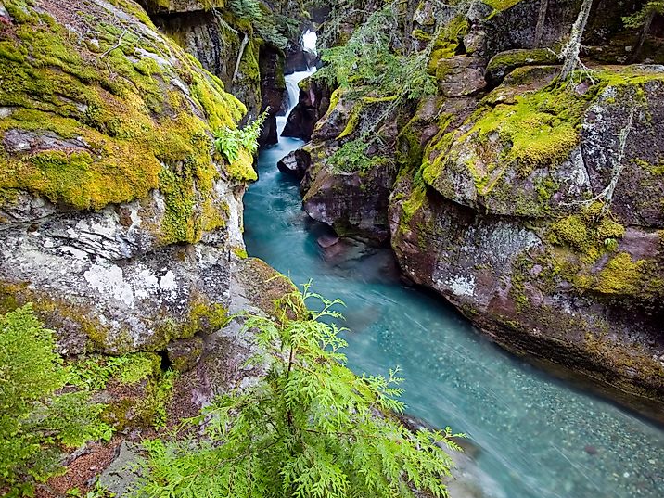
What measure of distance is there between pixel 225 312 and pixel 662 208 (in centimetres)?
693

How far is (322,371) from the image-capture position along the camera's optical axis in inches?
94.8

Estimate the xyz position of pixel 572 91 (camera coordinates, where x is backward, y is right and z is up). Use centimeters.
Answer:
(-717, 439, 287)

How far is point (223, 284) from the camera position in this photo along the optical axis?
5.38 meters

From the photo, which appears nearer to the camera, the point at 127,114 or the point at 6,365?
the point at 6,365

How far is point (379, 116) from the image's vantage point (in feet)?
37.7

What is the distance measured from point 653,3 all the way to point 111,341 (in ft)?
34.3

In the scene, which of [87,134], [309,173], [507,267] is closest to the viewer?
[87,134]

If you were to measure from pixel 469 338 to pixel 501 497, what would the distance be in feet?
10.4

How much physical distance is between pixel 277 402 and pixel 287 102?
22912mm

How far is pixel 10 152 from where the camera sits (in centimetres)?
366

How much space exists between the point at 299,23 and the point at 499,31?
1088 cm

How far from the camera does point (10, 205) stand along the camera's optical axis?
3.61 meters

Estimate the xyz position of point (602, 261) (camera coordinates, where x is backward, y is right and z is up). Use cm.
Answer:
(-660, 454, -20)

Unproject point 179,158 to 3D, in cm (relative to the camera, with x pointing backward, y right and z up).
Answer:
(-471, -179, 107)

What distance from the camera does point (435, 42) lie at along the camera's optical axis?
1091cm

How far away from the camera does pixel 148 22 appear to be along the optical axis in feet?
20.2

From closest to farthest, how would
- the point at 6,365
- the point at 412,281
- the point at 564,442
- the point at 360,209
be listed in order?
the point at 6,365 → the point at 564,442 → the point at 412,281 → the point at 360,209

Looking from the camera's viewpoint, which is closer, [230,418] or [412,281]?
[230,418]

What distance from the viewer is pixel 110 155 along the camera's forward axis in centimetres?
415

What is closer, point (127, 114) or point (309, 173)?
point (127, 114)

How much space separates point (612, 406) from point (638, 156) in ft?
13.7

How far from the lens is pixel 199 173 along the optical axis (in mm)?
4989
